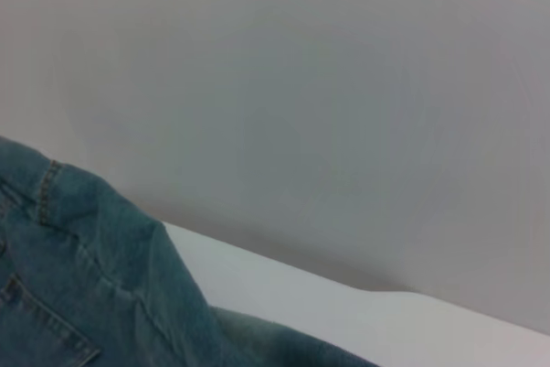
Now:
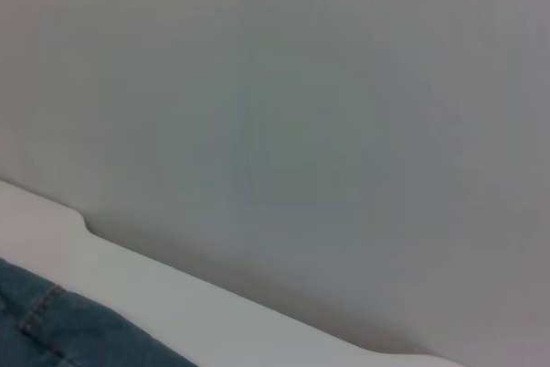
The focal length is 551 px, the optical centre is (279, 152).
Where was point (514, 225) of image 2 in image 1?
[475, 175]
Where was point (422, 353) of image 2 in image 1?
[407, 290]
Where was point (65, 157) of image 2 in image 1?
[97, 141]
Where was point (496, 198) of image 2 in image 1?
[459, 154]
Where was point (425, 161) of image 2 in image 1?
[402, 127]
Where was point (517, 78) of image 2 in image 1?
[470, 54]
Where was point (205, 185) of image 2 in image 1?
[220, 158]
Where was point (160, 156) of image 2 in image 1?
[181, 136]
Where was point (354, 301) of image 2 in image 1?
[349, 250]
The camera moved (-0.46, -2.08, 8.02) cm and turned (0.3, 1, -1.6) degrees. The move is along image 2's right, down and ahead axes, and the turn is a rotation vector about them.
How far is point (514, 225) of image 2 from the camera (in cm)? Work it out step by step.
In image 1: (475, 175)
Lens distortion: small
Without the rotation = (475, 175) rotated by (-0.3, -1, 1.6) degrees = (464, 183)
Disparity in x = 464 - 514 = -50 px
Pixels from centre = 464 - 279 = 185 px
Depth = (focal length * move right - pixels from centre * move ahead) / disparity = (551 * (-0.46) - 185 * 8.02) / (-50) = (-253.46 - 1483.7) / (-50) = -1737.16 / (-50) = 34.7 cm
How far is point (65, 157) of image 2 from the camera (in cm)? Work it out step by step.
In image 1: (97, 141)
Lens distortion: small
Without the rotation = (97, 141) rotated by (-0.3, -1, 1.6) degrees = (87, 139)
Disparity in x = 87 - 65 = 22 px
Pixels from centre = 87 - 279 = -192 px
Depth = (focal length * move right - pixels from centre * move ahead) / disparity = (551 * (-0.46) - (-192) * 8.02) / 22 = (-253.46 - (-1539.84)) / 22 = 1286.38 / 22 = 58.5 cm
